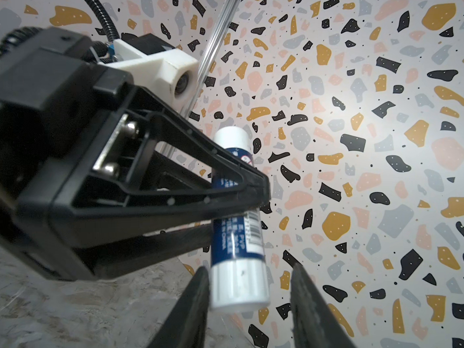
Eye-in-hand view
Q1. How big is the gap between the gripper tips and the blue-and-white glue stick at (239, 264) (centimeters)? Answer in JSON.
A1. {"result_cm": 0.9}

